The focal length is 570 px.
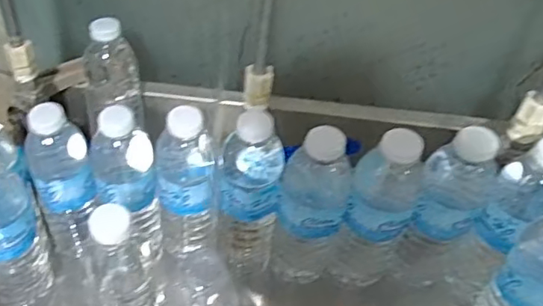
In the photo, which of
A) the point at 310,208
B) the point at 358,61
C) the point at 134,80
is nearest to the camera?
the point at 310,208

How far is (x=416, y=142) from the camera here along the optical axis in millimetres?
501

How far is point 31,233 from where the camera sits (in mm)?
507

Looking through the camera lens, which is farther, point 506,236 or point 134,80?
point 134,80

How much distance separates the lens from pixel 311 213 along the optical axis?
533 millimetres

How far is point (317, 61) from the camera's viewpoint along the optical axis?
730 mm

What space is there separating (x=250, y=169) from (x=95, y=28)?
0.225 m

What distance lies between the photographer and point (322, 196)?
0.529 meters

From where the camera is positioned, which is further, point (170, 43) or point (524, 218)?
point (170, 43)

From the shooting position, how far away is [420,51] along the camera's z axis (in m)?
0.725

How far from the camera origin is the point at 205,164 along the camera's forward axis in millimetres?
533

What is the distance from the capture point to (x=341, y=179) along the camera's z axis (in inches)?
20.80

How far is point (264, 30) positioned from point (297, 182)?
0.274 meters

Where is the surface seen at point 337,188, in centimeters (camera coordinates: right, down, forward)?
(5.7, 3.3, 53.0)

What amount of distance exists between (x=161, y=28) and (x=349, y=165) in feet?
1.233

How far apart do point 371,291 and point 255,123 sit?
0.270 m

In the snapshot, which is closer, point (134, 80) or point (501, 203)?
point (501, 203)

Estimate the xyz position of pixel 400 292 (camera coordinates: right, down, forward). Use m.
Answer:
(0.138, 0.153, 0.655)

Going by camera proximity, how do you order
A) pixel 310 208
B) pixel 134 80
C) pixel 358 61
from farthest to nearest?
1. pixel 358 61
2. pixel 134 80
3. pixel 310 208

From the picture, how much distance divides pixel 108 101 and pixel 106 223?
0.245 meters

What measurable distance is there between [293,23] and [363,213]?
28.3cm

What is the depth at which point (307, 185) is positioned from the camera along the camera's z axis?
52.5 cm

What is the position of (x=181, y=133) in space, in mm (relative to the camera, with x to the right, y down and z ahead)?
(-81, -17, 502)
